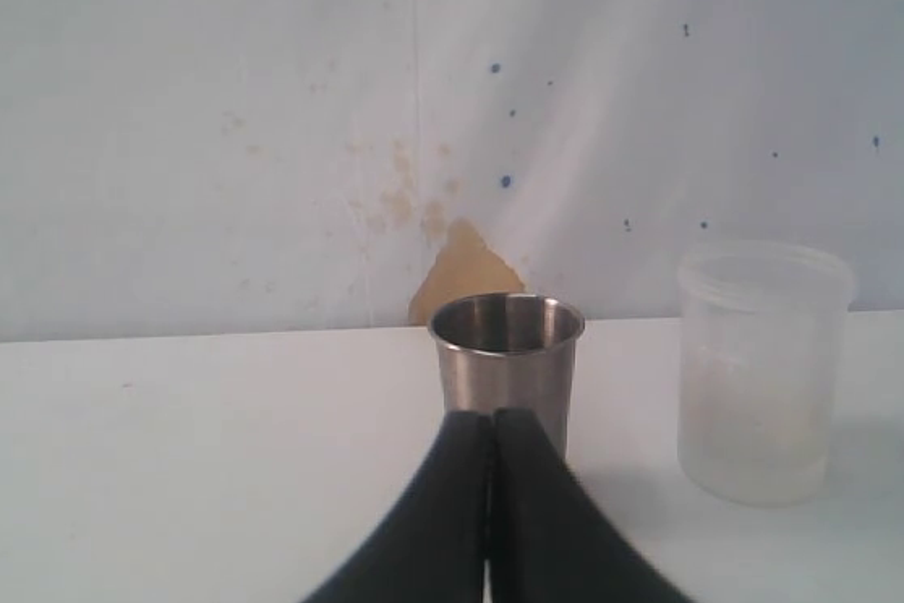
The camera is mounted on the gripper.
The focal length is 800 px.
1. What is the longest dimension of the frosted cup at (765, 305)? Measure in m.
0.158 meters.
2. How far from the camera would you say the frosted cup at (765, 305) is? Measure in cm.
43.0 centimeters.
